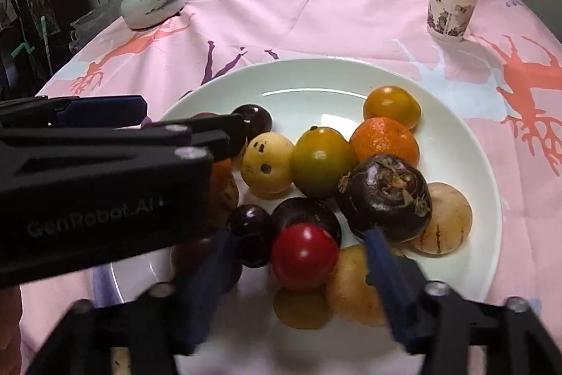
From the image, the width of the red fruit at 304,253 is estimated at 3 centimetres.
Between the red fruit at 304,253 and the orange at 378,136, the object deeper in the scene is the orange.
